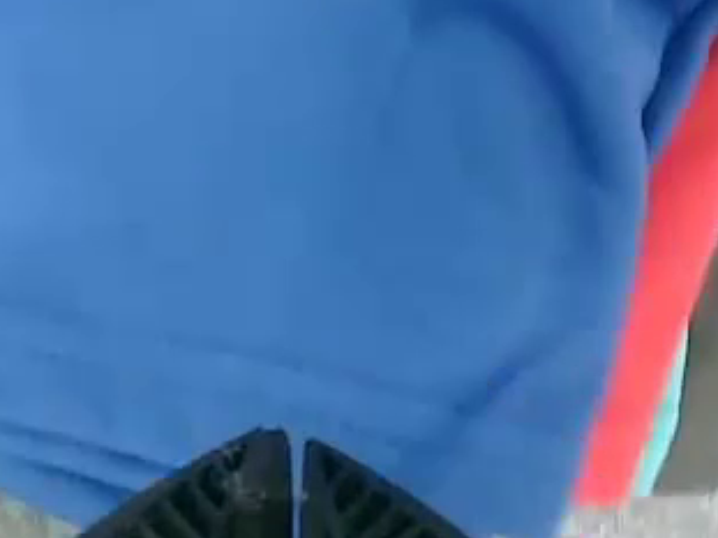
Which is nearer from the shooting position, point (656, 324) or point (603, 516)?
point (656, 324)

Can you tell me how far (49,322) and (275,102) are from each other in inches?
1.94

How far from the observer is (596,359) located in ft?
0.547

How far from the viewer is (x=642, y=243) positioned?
0.170 metres

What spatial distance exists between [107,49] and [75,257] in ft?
0.104

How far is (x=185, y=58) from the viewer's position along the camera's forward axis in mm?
154

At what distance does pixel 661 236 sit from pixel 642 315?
0.047ft

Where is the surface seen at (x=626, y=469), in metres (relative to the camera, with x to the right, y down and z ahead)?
(0.049, 0.037, 0.188)

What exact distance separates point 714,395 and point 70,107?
130 mm

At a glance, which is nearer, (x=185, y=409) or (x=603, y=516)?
(x=185, y=409)

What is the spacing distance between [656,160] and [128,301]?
0.281 feet

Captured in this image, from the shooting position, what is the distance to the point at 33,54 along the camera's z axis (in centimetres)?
15.3

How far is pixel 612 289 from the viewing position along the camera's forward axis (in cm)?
16.3

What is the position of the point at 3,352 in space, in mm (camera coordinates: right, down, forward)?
(-56, 13, 163)

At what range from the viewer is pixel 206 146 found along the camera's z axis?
0.157 metres

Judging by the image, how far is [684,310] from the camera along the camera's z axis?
0.586 feet

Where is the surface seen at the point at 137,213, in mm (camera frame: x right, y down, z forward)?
(-34, -8, 159)

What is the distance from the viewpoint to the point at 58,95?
15.5 centimetres

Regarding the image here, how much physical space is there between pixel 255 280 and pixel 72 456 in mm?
41

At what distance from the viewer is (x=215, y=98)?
15.5cm
